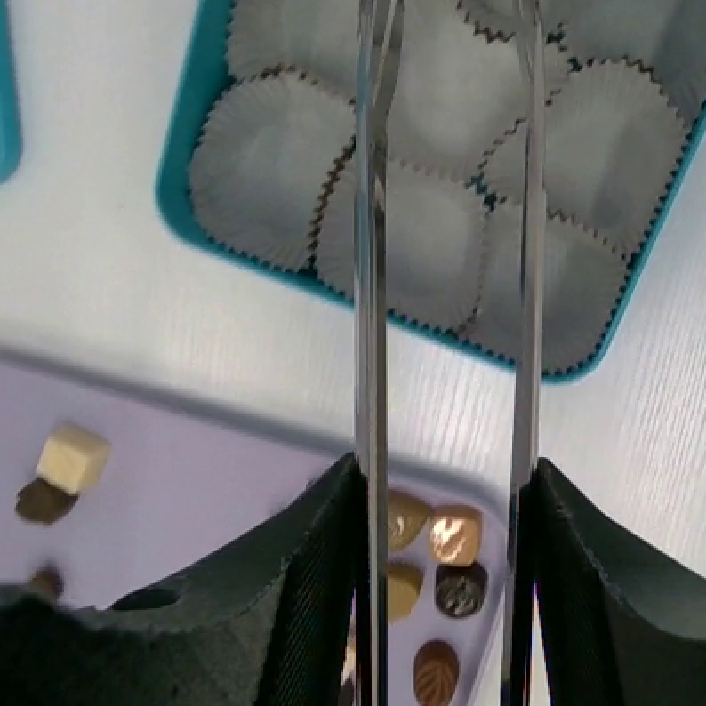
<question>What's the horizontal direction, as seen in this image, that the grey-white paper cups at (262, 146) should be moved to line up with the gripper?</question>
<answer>right</answer>
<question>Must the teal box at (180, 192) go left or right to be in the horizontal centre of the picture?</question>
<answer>right</answer>
